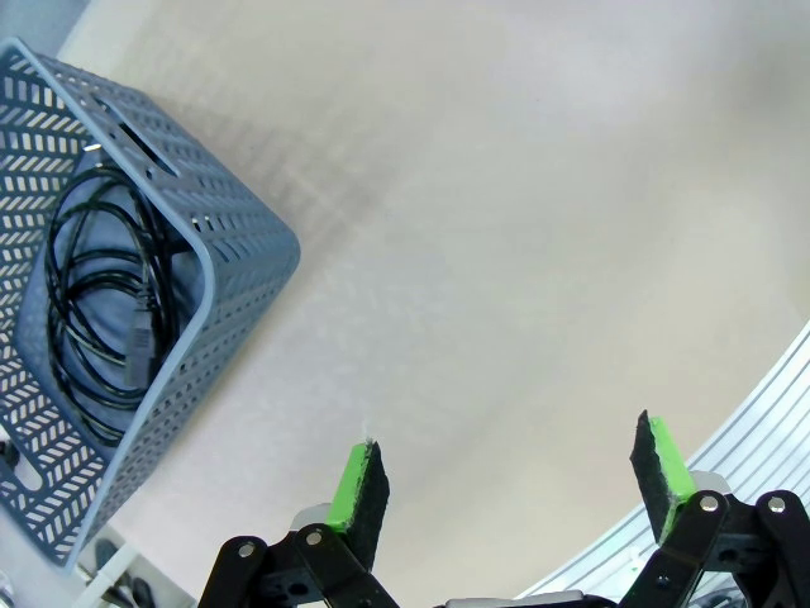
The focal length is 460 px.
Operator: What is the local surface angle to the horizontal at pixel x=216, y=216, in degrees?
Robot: 86
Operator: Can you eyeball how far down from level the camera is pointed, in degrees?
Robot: 76
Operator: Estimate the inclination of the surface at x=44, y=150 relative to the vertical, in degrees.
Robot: 3
